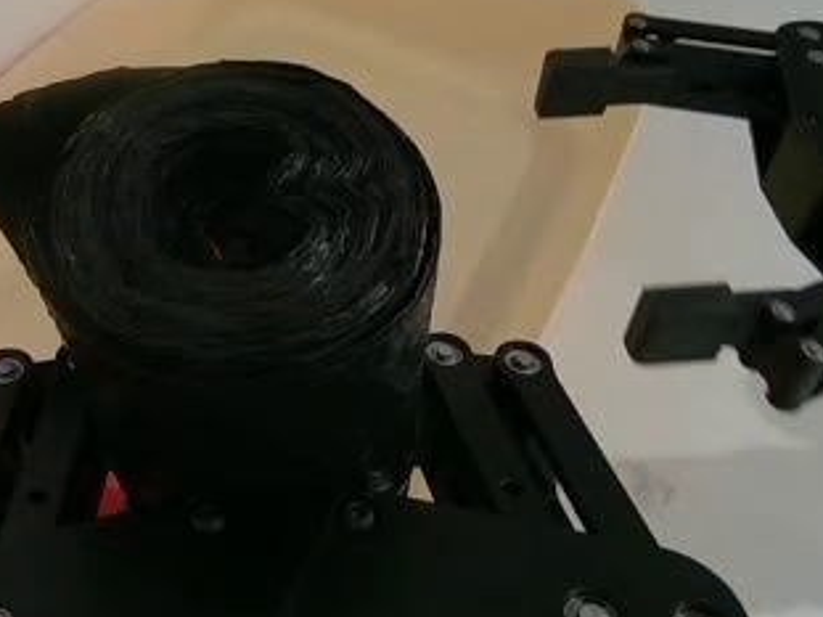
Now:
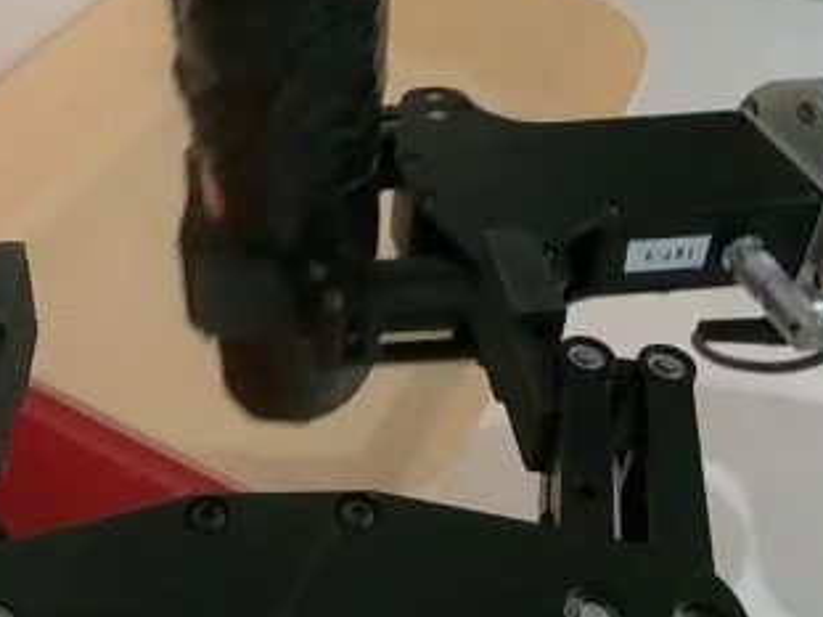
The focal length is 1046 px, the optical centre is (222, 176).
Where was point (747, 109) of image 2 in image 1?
moved
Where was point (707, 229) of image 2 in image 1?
moved
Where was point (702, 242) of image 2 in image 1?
moved
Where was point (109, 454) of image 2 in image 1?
hidden
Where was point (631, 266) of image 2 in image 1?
moved
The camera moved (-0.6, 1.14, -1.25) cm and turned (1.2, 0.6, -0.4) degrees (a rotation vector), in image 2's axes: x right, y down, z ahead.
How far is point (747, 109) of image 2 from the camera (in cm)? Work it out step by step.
In image 1: it moved, so can't triangulate
Depth ≈ 27.3 cm
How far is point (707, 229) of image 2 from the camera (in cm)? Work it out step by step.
In image 1: it moved, so can't triangulate
Depth ≈ 23.8 cm
